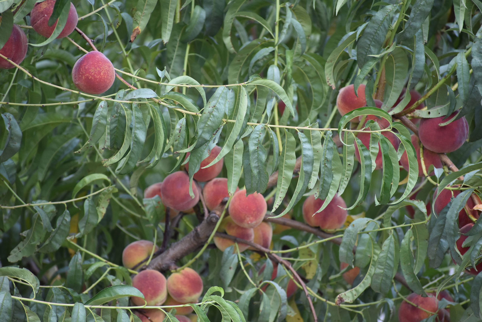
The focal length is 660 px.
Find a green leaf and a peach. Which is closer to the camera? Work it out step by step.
Green leaf: at (285, 169), depth: about 82.4 cm
Peach: at (443, 134), depth: about 99.7 cm
Depths: 82.4 < 99.7
Closer to the camera: green leaf
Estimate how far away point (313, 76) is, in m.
1.121
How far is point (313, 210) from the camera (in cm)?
119.5
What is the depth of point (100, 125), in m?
0.811
